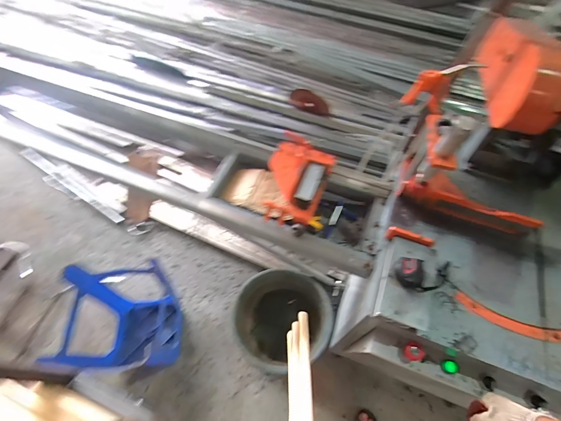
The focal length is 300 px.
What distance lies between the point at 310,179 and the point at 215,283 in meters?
0.815

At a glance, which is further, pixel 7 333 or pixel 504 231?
pixel 7 333

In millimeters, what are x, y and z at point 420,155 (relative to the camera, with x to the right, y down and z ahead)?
(326, -127, 694)

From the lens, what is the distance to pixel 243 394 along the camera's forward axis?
120.6 cm

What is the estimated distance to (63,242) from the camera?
5.134 feet

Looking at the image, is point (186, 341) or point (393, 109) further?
point (393, 109)

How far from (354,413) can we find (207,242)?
998mm

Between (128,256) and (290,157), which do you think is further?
(128,256)

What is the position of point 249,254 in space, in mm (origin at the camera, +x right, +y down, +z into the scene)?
(-154, 220, 1489)

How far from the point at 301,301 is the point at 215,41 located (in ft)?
7.433

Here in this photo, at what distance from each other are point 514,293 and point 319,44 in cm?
214.1

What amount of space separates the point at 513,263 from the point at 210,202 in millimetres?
838

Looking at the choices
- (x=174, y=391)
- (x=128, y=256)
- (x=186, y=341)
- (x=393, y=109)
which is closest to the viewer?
(x=174, y=391)

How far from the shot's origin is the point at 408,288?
681 mm

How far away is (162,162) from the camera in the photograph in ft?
6.102

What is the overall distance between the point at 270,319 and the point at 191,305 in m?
0.386

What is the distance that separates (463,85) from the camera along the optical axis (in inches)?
27.93

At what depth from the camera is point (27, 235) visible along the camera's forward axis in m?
1.571

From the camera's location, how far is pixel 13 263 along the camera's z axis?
1.529m

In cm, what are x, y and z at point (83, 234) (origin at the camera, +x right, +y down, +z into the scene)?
(-104.9, 12.6, 158.6)

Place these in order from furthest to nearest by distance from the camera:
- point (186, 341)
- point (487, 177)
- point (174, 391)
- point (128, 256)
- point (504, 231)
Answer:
point (128, 256) > point (186, 341) > point (174, 391) > point (487, 177) > point (504, 231)

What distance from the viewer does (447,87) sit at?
728 millimetres

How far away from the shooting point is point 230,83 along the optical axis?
212.7 cm
